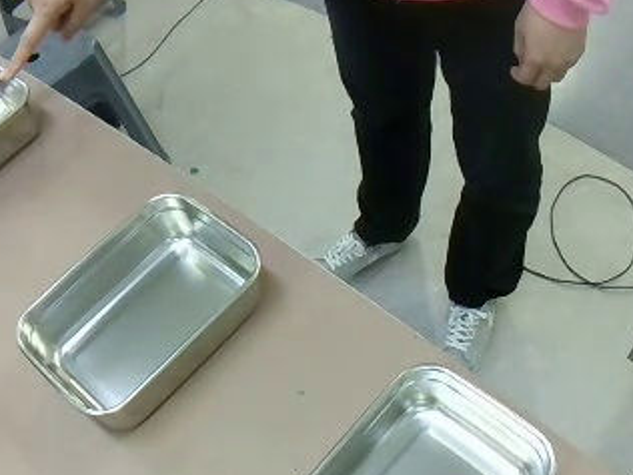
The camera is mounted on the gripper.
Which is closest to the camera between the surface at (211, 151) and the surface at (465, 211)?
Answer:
the surface at (465, 211)
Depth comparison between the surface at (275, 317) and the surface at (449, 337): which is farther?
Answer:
the surface at (449, 337)
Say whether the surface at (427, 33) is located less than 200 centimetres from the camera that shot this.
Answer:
yes
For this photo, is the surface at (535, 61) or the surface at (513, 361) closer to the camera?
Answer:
the surface at (535, 61)
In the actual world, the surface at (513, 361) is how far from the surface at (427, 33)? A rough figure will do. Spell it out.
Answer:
seventy-seven centimetres
